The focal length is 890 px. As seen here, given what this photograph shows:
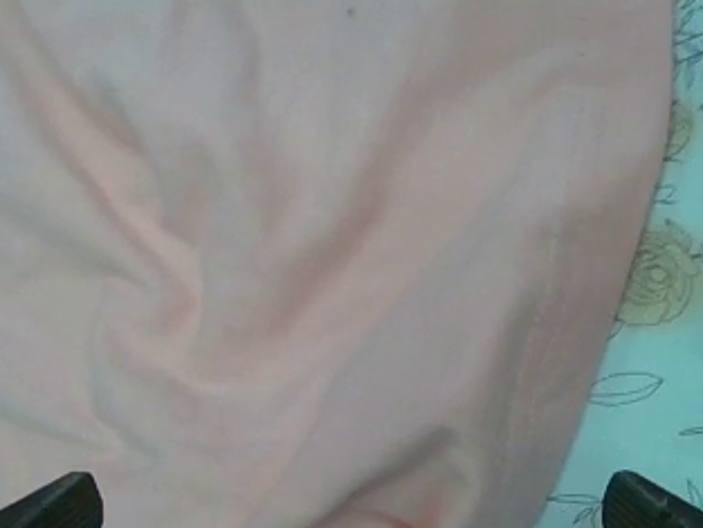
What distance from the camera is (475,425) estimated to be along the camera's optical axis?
0.249 metres

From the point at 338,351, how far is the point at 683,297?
0.329ft

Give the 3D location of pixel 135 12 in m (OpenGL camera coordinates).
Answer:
(-0.074, 0.086, -0.318)

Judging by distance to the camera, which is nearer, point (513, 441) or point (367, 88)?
point (513, 441)

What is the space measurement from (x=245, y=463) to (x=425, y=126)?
0.385 ft

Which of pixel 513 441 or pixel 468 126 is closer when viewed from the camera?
pixel 513 441

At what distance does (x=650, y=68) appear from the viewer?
24.9 cm

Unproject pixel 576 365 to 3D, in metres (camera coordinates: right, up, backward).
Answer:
(0.062, -0.028, -0.242)

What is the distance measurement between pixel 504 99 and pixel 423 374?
83 mm

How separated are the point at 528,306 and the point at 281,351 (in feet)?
0.256

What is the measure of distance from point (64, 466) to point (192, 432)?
5.3 cm

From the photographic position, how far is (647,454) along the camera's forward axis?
0.231 m

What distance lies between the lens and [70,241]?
31.3 cm

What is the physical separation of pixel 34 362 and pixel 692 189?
222 millimetres

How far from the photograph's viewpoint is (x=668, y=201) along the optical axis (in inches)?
9.47

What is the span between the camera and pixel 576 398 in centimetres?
24.0

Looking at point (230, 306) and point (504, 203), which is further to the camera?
point (230, 306)

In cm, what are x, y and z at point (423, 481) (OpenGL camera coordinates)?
(2.1, -6.3, -25.2)

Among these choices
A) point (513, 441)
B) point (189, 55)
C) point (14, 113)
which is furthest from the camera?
point (14, 113)

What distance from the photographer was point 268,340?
278mm

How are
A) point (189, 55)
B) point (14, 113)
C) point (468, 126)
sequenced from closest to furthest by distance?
point (468, 126)
point (189, 55)
point (14, 113)

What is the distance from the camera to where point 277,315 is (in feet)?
0.913

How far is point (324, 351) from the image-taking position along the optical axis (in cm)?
27.0
